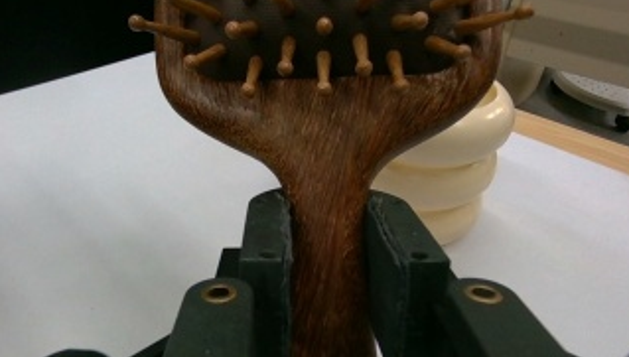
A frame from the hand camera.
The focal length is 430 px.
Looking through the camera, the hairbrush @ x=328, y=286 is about 8 centimetres away.
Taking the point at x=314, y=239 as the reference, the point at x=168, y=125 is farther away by 32 centimetres.
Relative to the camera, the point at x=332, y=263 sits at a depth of 9 centimetres.
